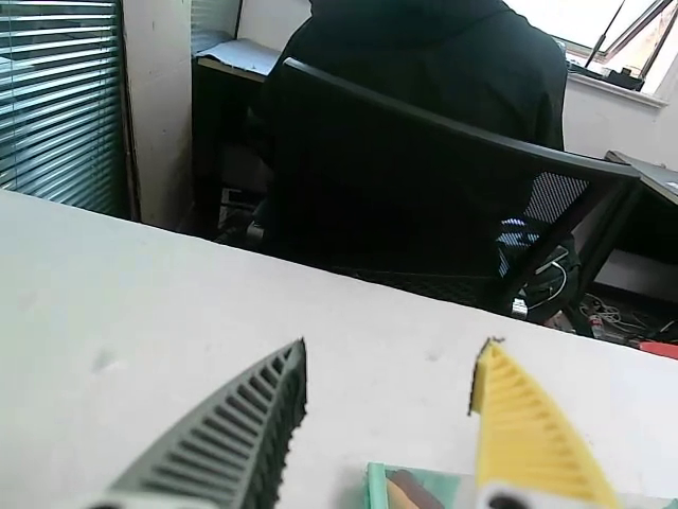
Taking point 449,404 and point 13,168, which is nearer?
point 449,404

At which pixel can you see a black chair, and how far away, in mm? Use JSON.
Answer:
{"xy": [424, 180], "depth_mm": 663}

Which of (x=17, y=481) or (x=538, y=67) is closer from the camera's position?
(x=17, y=481)

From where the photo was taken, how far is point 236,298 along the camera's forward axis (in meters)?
0.45

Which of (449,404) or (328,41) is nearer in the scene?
(449,404)

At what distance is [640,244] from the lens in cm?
216.0

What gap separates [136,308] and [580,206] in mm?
559

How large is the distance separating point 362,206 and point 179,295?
0.36 metres

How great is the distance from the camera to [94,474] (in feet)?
0.91

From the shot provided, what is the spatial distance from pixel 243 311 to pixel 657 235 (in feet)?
7.43

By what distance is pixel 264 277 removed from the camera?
1.603 feet

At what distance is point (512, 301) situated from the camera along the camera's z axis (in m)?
0.78

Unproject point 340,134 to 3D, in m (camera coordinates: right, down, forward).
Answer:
(0.001, -0.164, 0.652)

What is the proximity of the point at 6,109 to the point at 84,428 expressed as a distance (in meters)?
0.65

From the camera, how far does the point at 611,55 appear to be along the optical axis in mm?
2327

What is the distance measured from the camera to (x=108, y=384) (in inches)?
13.18

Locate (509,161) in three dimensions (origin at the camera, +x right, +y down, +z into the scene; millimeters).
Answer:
(214, -117, 608)

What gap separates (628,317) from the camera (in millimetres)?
2042
